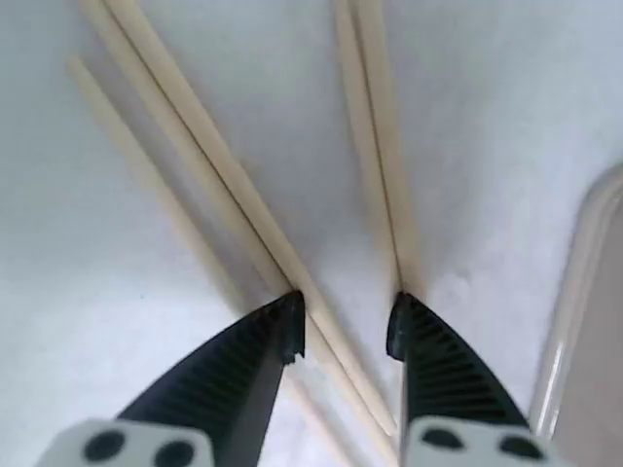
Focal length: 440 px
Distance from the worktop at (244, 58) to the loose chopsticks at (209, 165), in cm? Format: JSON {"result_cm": 2.9}
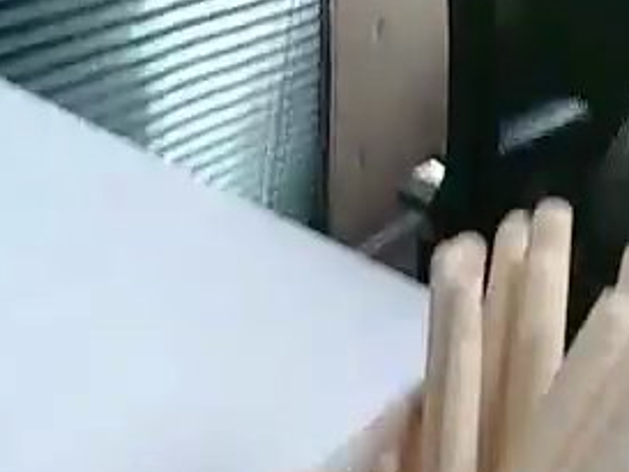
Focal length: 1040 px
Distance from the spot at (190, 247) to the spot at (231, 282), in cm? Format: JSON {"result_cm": 2.4}
